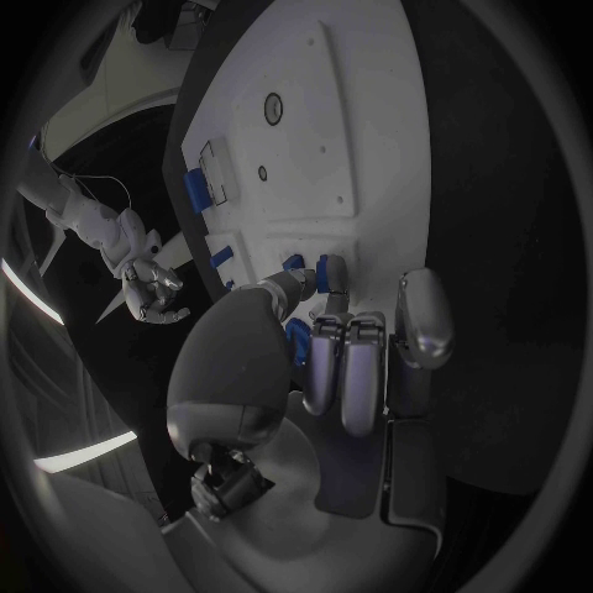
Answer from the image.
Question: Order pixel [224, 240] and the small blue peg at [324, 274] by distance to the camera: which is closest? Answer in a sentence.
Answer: Out of pixel [224, 240] and the small blue peg at [324, 274], closest to the camera is the small blue peg at [324, 274].

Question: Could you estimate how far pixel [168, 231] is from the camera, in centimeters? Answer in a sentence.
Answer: Seen from the camera, pixel [168, 231] lies at a depth of 124.8 cm.

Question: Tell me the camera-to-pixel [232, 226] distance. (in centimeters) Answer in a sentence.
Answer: From where the picture was taken, pixel [232, 226] is about 24.8 cm away.

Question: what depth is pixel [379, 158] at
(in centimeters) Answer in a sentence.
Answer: The estimated depth of pixel [379, 158] from the camera is 8.3 cm.

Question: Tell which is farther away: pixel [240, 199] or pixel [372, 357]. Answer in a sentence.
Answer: Between pixel [240, 199] and pixel [372, 357], the object deeper in the scene is pixel [240, 199].

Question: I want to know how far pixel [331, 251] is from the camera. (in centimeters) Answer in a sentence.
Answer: Pixel [331, 251] is at a depth of 13.5 cm.

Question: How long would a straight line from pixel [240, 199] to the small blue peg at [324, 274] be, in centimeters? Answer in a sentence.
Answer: The estimated distance from the small blue peg at [324, 274] to pixel [240, 199] is 14.9 cm.

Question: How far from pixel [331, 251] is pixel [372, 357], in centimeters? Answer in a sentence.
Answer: A string stretched from pixel [372, 357] to pixel [331, 251] would measure 8.8 cm.

